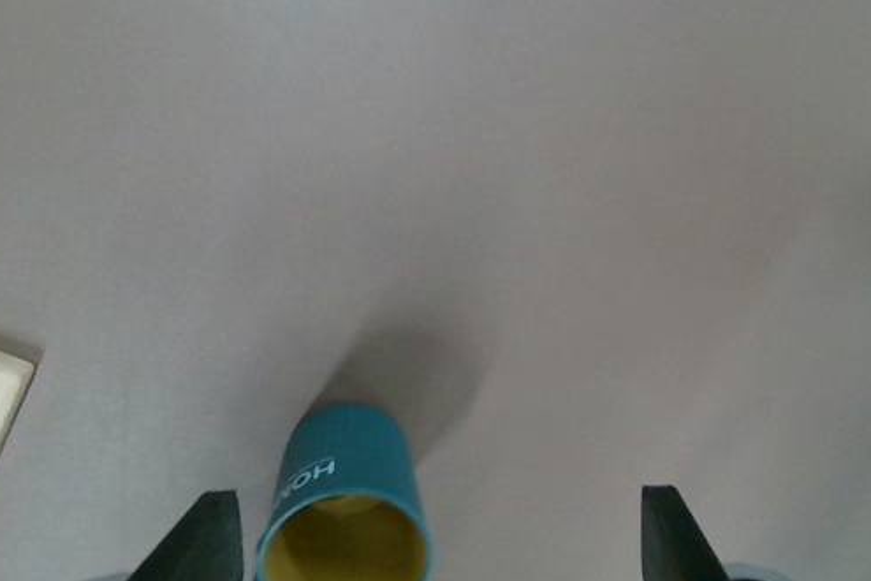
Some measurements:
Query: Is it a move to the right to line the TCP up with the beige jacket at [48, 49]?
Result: no beige jacket in view
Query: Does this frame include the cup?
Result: yes
